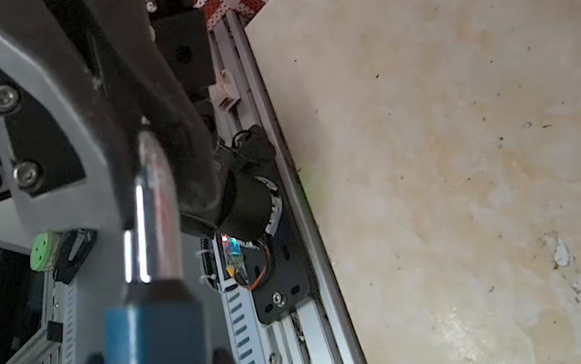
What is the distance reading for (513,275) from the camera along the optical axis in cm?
39.4

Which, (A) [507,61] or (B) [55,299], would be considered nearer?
(A) [507,61]

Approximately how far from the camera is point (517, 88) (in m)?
0.42

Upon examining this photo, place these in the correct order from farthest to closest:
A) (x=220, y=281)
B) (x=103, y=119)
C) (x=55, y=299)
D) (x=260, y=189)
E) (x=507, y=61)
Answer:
1. (x=55, y=299)
2. (x=220, y=281)
3. (x=260, y=189)
4. (x=507, y=61)
5. (x=103, y=119)

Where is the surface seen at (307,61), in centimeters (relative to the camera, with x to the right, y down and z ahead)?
(1.6, -12.8, 58.0)

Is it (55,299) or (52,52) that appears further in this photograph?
(55,299)

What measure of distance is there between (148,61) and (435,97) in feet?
1.28

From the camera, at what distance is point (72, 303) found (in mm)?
807

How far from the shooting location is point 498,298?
0.40m

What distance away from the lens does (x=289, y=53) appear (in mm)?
607

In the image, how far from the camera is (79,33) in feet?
0.42

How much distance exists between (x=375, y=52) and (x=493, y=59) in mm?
112

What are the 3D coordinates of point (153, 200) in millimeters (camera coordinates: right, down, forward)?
(-23, 3, 82)

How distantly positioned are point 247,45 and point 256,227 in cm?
26.1

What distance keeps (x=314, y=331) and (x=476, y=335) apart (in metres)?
0.13

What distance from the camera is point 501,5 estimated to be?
44.6cm

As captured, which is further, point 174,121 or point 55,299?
point 55,299

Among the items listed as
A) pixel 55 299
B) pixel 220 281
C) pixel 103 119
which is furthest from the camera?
pixel 55 299

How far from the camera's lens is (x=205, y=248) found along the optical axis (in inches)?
23.96

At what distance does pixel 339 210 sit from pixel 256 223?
8.0 cm

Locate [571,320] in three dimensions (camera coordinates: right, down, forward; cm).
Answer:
(15.6, 7.1, 36.8)

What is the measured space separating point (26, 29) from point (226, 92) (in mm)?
540

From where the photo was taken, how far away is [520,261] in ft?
1.29
